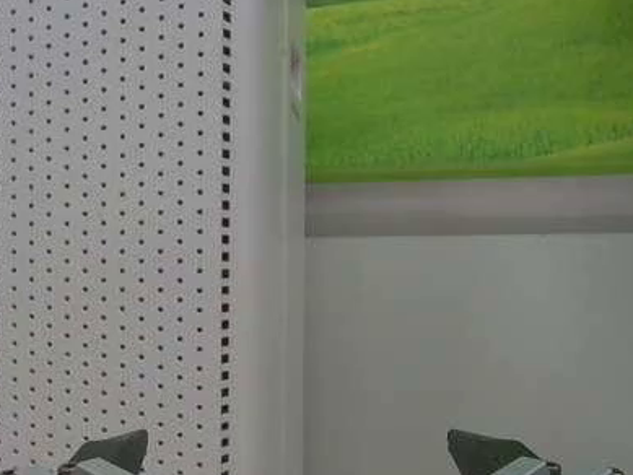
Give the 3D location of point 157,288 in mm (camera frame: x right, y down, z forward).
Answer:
(-132, 43, 519)

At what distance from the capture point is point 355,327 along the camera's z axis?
1019 mm

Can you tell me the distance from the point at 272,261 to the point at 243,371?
0.11 metres

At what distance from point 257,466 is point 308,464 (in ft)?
1.71

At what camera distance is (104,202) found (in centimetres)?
53.0

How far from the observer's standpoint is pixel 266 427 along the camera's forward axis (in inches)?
21.38

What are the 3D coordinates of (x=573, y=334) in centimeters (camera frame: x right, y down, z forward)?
(38.2, 14.7, 97.5)

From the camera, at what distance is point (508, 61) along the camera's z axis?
3.313 ft

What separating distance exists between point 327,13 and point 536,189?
42.4 centimetres

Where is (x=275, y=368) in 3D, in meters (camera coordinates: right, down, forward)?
(-0.038, 0.122, 0.582)

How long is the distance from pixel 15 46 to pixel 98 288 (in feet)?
0.73

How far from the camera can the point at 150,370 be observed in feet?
1.69

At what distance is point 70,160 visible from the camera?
53.5 centimetres

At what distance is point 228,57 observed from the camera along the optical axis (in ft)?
1.74

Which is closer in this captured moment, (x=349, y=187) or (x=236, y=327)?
(x=236, y=327)

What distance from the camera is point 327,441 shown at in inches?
40.02

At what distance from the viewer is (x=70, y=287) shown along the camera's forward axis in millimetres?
529

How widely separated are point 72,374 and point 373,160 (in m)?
0.63

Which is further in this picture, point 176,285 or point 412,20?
point 412,20

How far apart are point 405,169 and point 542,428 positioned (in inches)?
17.58
